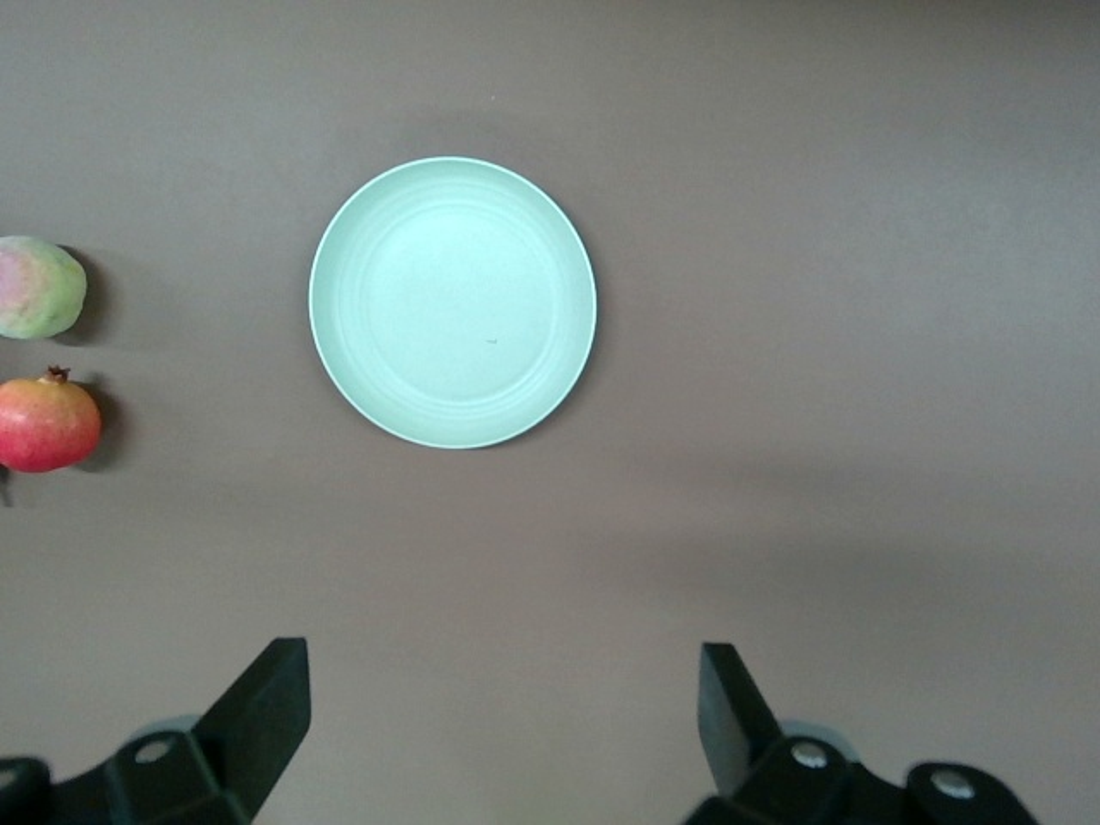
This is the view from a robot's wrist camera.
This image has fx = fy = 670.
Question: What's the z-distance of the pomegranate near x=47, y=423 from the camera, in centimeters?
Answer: Its depth is about 50.8 centimeters.

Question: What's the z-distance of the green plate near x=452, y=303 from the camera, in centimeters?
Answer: Its depth is about 54.4 centimeters.

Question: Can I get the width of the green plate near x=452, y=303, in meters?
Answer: 0.229 meters wide.

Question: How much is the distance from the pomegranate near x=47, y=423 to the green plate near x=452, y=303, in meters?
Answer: Around 0.325 meters.

